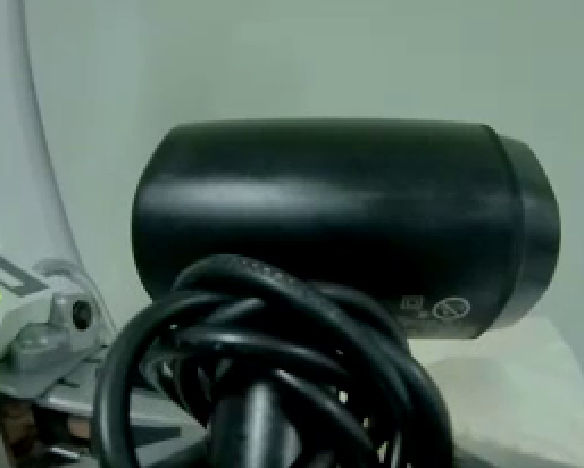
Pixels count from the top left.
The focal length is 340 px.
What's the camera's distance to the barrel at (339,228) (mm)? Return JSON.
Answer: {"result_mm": 108}
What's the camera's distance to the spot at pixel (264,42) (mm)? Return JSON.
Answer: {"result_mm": 562}
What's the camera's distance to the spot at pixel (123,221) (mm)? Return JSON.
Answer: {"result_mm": 667}
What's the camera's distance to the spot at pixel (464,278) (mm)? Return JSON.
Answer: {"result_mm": 104}
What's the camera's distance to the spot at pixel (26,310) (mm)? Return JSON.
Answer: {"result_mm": 160}
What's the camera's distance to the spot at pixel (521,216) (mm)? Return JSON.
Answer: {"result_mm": 101}
